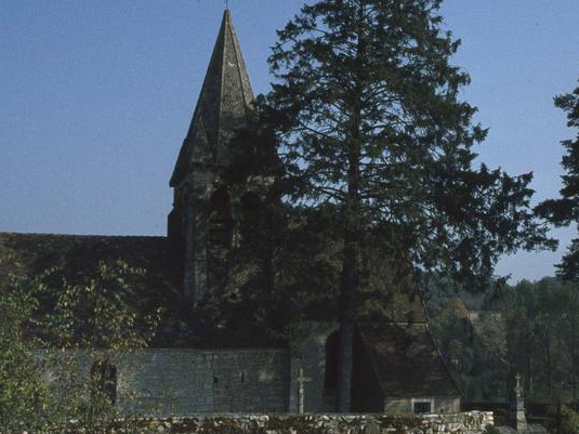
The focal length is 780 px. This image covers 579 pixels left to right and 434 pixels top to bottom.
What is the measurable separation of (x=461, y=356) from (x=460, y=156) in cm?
5680

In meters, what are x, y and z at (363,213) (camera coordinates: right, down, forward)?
(2.09, -0.09, 22.12)

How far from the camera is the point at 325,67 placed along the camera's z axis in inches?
922

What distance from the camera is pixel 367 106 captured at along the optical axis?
23.7m

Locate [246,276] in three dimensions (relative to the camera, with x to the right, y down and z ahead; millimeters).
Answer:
(-1550, 2147, 28337)

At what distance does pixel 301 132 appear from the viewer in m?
23.6

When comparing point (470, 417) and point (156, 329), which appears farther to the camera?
point (156, 329)

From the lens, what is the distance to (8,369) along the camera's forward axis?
13.0 meters

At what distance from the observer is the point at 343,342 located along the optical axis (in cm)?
2407

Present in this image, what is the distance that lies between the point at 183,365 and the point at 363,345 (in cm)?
636

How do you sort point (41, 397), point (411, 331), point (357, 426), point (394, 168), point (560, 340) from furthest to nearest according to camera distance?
point (560, 340) > point (411, 331) > point (394, 168) > point (357, 426) > point (41, 397)

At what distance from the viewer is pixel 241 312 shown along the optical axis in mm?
27470

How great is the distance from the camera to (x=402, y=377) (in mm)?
26344

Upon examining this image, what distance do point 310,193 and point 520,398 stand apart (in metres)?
8.24

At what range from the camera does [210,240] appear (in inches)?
1130

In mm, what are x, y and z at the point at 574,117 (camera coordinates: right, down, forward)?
(11128, -3905, 30039)

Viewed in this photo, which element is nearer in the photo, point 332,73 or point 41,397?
point 41,397

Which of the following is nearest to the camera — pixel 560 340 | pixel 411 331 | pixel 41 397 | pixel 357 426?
pixel 41 397

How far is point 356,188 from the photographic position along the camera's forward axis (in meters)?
23.3

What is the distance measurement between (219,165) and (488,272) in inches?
404

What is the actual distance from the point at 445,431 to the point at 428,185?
793 cm

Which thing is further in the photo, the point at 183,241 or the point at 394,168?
the point at 183,241

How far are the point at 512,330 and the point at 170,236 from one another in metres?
51.1
